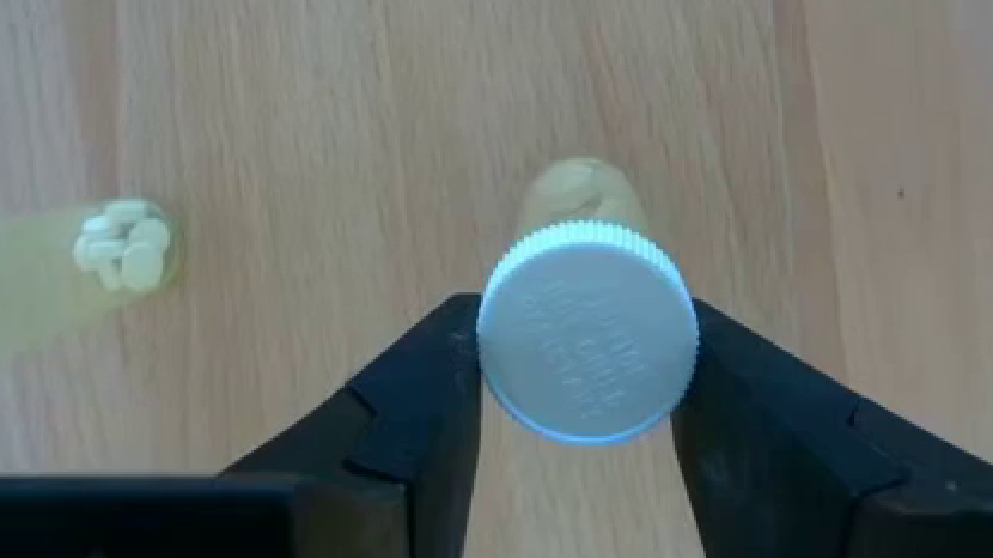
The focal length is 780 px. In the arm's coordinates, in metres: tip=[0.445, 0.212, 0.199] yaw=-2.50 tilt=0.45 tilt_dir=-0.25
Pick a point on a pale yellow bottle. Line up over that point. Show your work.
Pale yellow bottle: pixel (585, 319)
Going straight down, the gripper lands at: (582, 335)
Gap right in the image: about 0.005 m
Gap up in the image: about 0.006 m
Image right, in the arm's axes = (cos(yaw), sin(yaw)) = (cos(-2.50), sin(-2.50)) = (-0.801, -0.598)
Image up, in the arm's axes = (-sin(yaw), cos(yaw)) = (0.598, -0.801)
Move = gap right * image right + gap up * image up = 0.005 * (-0.801, -0.598) + 0.006 * (0.598, -0.801) = (0.000, -0.008) m
Target = tip + move = (0.445, 0.212) + (0.000, -0.008) = (0.445, 0.204) m
Length of the move = sqrt(0.000^2 + (-0.008)^2) = 0.008 m
Lined up to begin with (within 0.02 m)? 0.008 < 0.02, so yes
